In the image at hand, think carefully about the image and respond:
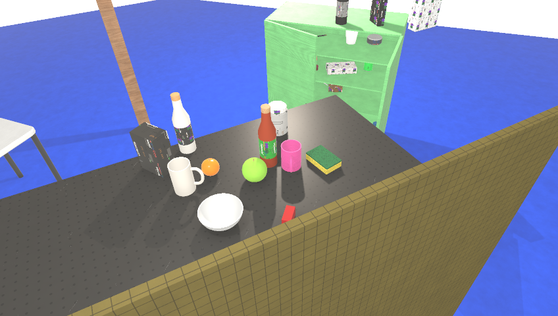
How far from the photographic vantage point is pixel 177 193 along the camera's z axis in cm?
115.3

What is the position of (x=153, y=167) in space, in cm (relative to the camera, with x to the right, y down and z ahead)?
(-42.3, 3.2, 121.2)

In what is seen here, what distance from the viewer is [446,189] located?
0.68m

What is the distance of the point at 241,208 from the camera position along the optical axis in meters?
1.05

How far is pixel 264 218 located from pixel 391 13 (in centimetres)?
150.0

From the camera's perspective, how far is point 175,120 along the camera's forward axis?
4.007 feet

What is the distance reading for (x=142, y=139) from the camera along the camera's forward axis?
3.734 feet

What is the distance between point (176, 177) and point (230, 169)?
0.677ft

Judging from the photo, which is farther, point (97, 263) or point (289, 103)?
point (289, 103)

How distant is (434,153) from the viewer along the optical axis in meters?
2.32

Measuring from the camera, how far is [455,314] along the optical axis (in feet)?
5.00

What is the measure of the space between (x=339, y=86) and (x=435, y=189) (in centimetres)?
171.4

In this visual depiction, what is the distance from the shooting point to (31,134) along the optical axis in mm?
1837

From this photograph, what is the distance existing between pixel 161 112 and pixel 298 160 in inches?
73.71

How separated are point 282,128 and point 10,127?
1496mm

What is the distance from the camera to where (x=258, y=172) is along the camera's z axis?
45.06 inches

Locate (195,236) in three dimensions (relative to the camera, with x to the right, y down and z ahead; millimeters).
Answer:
(-239, 224, 1031)

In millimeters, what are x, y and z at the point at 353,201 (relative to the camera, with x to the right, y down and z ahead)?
(116, 68, 561)

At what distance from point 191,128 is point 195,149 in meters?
0.09

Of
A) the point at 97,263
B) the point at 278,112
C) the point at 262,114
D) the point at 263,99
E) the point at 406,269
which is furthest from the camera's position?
the point at 263,99

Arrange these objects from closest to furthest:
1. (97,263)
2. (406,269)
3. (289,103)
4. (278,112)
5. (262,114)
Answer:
(406,269) < (97,263) < (262,114) < (278,112) < (289,103)

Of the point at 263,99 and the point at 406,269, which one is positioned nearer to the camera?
the point at 406,269

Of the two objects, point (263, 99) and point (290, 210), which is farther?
point (263, 99)
